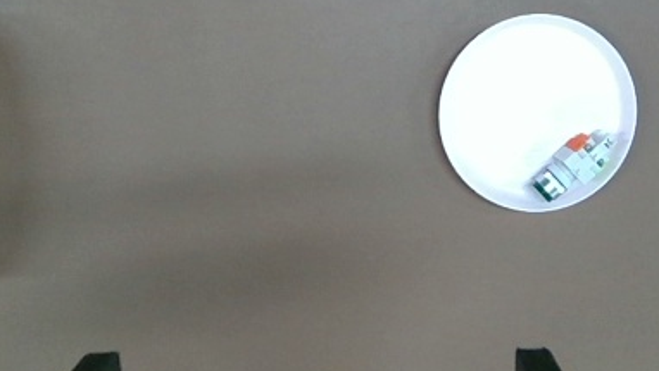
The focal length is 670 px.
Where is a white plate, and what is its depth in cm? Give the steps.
Position in the image: (537, 81)
Endpoints: (537, 14), (537, 211)
Size in pixels = 211 - 14 = 197 px
Real size ≈ 18.4 cm
Depth = focal length × real size / size in pixels = 670 × 18.4 / 197 = 62.6 cm
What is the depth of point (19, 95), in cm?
63.7
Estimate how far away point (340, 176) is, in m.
0.644
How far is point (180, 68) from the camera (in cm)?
63.4
